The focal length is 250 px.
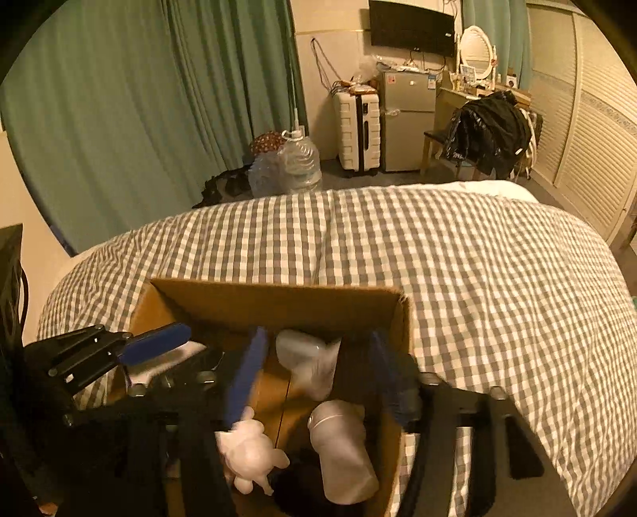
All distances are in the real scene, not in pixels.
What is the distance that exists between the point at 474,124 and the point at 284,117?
5.003ft

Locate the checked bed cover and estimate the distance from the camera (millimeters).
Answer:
(477, 278), 259 millimeters

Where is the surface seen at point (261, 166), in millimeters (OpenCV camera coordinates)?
(-404, -713, 1603)

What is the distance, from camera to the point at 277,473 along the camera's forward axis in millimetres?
140

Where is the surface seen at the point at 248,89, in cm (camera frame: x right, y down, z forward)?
(-57.5, -145.2, 156.7)

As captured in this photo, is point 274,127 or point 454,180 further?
point 274,127

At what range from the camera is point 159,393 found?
0.209 feet

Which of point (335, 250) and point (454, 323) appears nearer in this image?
point (454, 323)

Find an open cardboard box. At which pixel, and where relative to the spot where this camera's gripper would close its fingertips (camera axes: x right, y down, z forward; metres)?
(278, 302), offset (-0.030, -0.011, 0.048)

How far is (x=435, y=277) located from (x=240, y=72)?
2121 mm

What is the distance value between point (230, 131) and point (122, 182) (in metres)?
1.22

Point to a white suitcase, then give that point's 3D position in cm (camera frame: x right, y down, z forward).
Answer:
(358, 131), at (26.9, -91.1, 146.4)

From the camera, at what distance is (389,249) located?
0.29m

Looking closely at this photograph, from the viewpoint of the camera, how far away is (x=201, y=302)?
0.20m

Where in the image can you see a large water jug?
(299,158)

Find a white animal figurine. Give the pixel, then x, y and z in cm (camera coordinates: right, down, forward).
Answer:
[250,449], at (-5.1, 13.7, 14.1)

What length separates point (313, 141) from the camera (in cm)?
190.0

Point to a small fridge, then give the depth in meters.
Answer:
[407, 119], 1.420 meters

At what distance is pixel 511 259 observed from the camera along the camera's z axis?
0.922ft

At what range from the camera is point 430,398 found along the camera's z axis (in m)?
0.07

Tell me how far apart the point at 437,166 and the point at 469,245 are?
1.80 metres

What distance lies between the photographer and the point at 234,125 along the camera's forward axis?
1.77m

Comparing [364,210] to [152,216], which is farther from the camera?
[152,216]
